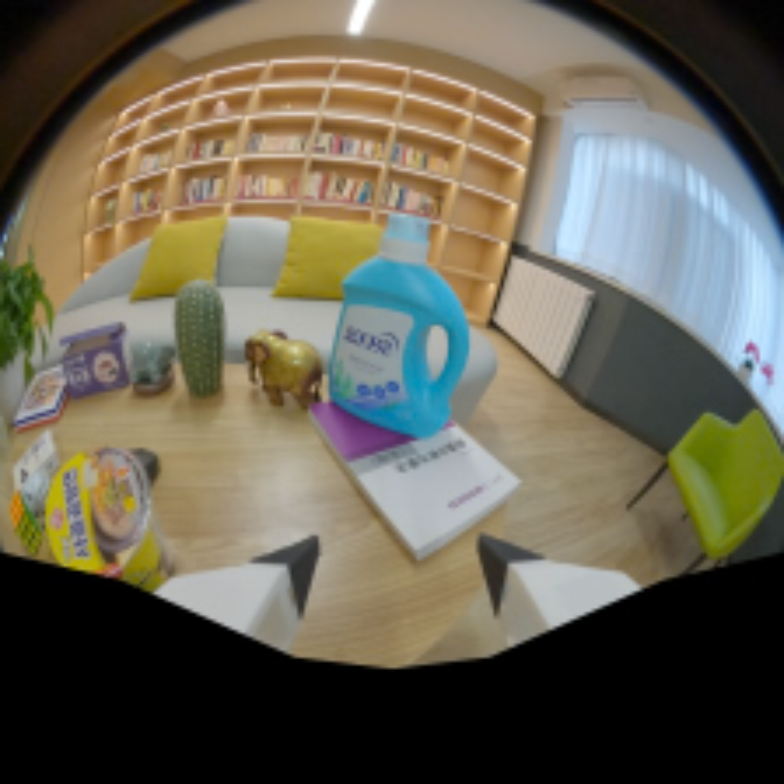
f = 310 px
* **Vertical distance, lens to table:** 28.5 cm
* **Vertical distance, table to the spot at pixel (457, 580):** 0.0 cm
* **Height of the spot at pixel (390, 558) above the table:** 0.0 cm
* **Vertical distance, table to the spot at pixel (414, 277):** 22.8 cm
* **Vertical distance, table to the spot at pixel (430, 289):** 21.8 cm
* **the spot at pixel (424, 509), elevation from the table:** 1.6 cm
